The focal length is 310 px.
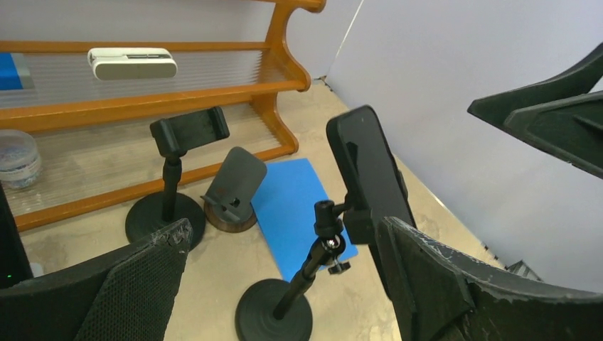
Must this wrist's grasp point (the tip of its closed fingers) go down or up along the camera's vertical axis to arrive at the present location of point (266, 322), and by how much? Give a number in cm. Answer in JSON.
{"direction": "down", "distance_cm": 17.8}

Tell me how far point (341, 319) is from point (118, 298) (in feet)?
1.46

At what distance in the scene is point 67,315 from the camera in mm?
69

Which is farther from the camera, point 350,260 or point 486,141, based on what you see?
point 486,141

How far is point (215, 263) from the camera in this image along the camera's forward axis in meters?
0.46

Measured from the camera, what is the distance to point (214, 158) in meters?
0.59

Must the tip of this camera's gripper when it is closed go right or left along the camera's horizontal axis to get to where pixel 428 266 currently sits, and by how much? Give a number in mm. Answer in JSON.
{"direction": "right", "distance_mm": 49}

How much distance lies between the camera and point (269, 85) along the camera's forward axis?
528 mm

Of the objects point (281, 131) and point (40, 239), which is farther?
point (281, 131)

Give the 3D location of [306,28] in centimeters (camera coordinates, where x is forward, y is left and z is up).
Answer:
(76.5, 0.0, 36.4)

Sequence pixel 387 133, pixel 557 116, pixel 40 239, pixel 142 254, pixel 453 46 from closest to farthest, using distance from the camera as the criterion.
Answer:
pixel 142 254, pixel 557 116, pixel 40 239, pixel 453 46, pixel 387 133

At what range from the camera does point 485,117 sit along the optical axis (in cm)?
27.7

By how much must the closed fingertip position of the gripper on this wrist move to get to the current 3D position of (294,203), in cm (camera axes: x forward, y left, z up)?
(42.4, 1.3, -3.1)

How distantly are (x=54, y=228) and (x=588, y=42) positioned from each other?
891 millimetres

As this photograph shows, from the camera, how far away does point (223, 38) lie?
59.8cm

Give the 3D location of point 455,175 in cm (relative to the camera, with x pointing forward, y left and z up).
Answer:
(76.4, -37.5, -0.6)

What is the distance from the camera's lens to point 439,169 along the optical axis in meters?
0.79

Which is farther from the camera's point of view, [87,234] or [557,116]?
[87,234]

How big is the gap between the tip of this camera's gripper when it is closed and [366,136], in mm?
115

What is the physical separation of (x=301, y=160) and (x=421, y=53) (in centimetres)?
40.7

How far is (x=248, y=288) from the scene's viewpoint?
44.2 cm

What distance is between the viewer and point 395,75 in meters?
0.81

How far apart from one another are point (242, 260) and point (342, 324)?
0.18 meters

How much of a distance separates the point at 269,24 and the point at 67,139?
1.348 feet

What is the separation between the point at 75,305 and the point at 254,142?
0.59 metres

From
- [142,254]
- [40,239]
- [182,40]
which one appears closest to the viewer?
[142,254]

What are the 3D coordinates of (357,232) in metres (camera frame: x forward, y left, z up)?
(0.214, -0.036, -0.041)
